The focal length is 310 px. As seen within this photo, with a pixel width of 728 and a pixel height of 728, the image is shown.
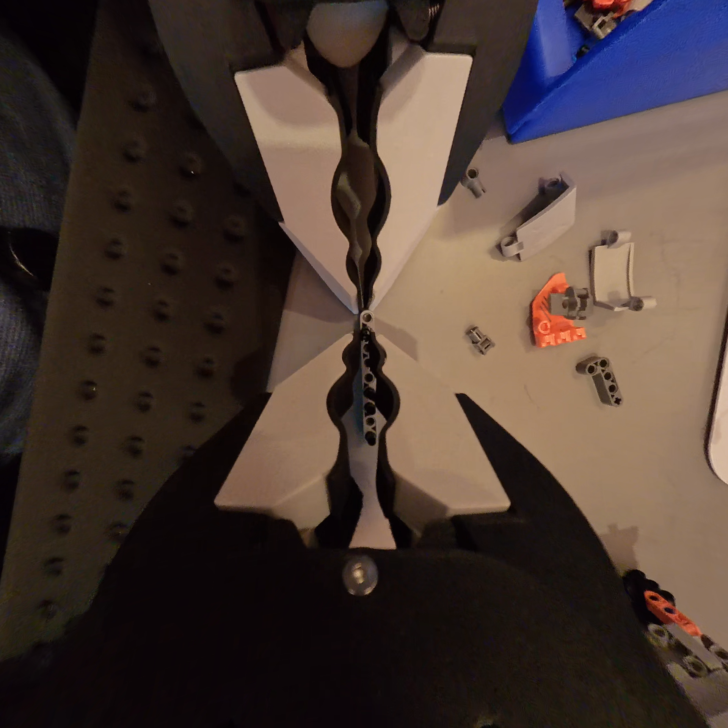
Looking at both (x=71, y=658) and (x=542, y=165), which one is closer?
(x=71, y=658)

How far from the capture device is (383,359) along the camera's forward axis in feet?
0.364

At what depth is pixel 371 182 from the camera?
6.41 inches

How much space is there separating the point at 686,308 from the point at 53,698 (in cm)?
29.0

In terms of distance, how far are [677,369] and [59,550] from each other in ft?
1.148

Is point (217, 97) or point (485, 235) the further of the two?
point (485, 235)

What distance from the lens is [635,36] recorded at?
9.7 cm

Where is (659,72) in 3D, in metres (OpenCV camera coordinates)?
(0.124, -0.122, 0.128)

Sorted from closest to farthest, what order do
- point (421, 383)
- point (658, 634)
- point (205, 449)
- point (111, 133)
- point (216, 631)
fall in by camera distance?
point (216, 631) < point (205, 449) < point (421, 383) < point (111, 133) < point (658, 634)

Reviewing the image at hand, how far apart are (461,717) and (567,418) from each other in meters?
0.186

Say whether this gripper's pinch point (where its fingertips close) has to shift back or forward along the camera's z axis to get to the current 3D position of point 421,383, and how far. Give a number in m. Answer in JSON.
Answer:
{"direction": "back", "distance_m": 0.054}

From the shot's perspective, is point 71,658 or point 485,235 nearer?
point 71,658

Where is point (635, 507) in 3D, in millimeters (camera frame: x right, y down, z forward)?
(173, 91, 194)

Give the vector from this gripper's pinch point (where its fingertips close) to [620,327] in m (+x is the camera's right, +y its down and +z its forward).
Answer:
(0.153, -0.007, 0.031)

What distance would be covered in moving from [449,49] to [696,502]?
0.285 meters

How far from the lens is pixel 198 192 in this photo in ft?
0.449

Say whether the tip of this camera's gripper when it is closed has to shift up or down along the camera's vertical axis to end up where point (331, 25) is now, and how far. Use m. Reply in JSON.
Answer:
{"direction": "up", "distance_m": 0.082}

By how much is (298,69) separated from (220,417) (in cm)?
13.4

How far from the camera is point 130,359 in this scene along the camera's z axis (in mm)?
140

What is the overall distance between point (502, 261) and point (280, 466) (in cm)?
16.4

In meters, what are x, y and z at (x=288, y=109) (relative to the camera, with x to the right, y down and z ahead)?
(-0.021, -0.071, 0.085)

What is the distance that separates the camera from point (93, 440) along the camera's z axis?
0.141 metres

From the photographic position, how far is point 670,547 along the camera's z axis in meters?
0.199

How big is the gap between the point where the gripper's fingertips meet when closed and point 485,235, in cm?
9.1

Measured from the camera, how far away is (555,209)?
0.152 meters

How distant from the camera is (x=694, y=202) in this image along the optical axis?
18.1 centimetres

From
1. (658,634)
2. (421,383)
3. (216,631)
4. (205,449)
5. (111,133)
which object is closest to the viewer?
(216,631)
